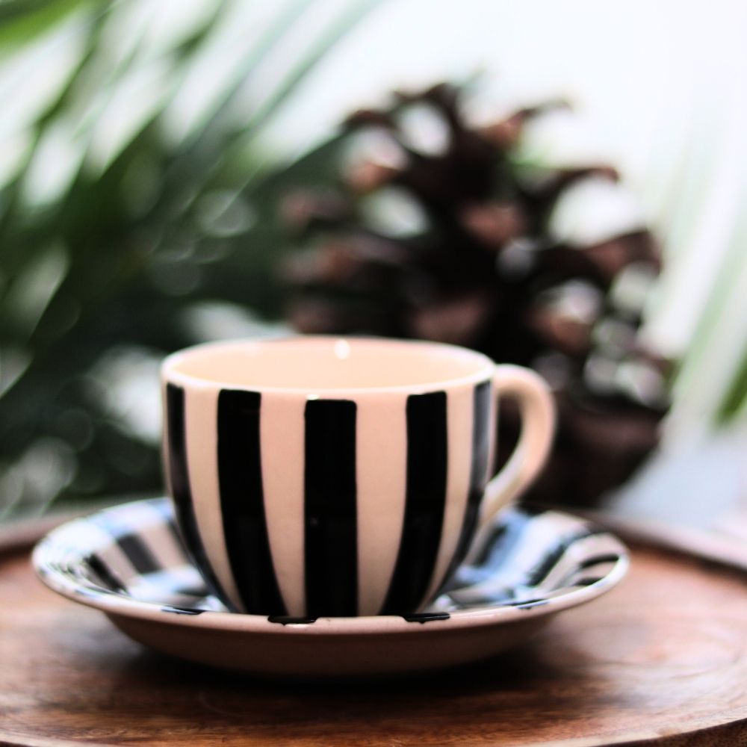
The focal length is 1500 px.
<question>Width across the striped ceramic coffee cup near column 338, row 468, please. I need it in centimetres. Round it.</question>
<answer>9 cm</answer>
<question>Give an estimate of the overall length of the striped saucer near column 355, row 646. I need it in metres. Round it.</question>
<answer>0.14 m</answer>
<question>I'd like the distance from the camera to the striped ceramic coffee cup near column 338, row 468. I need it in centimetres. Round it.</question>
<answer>35 cm</answer>
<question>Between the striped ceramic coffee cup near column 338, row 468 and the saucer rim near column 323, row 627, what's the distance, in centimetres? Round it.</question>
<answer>4 cm</answer>
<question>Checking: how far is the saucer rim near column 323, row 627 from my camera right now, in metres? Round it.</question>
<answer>0.32 m</answer>
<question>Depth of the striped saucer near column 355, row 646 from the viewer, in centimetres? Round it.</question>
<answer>33 cm</answer>
